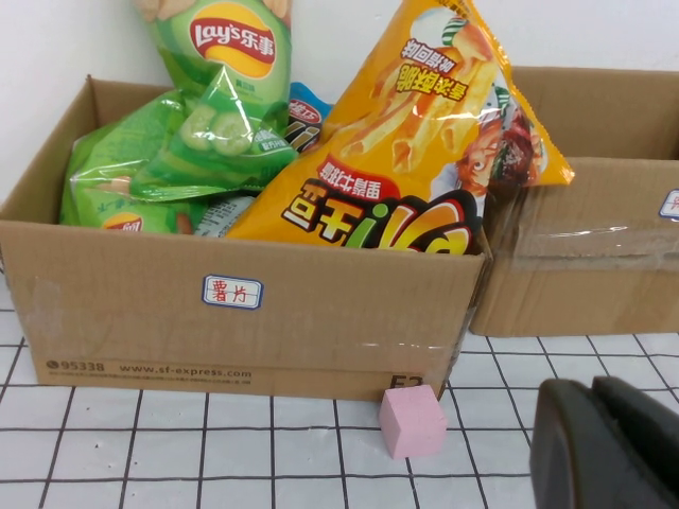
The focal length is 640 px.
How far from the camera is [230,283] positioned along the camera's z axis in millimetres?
389

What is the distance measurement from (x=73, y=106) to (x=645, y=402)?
49.2cm

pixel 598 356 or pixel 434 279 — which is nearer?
pixel 434 279

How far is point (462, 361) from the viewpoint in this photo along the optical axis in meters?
0.52

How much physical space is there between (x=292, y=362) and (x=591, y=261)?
0.26 metres

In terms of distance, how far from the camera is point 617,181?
1.561 feet

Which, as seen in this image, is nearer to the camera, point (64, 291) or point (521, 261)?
point (64, 291)

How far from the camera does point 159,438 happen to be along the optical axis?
1.395 ft

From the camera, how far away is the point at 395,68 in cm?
40.5

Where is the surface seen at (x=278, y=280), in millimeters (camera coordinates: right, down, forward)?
(-35, 11, 388)

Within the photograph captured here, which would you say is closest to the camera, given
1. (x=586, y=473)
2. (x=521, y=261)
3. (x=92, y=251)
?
(x=586, y=473)

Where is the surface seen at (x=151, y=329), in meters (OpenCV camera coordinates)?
(-0.119, 0.043, 0.413)

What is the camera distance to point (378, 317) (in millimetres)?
411

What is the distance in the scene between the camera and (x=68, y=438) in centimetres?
41.8

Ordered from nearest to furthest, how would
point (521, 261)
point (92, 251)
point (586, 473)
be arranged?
point (586, 473) → point (92, 251) → point (521, 261)

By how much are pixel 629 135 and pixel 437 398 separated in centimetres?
38.0

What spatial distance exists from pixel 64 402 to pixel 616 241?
0.43 metres

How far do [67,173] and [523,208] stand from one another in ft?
1.09

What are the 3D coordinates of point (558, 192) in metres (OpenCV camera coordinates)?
(0.163, -0.052, 0.473)

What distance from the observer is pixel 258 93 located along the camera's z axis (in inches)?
17.90

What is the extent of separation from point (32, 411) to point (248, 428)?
0.14 meters

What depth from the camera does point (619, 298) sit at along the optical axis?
1.809 feet

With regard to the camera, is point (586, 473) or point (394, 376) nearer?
point (586, 473)
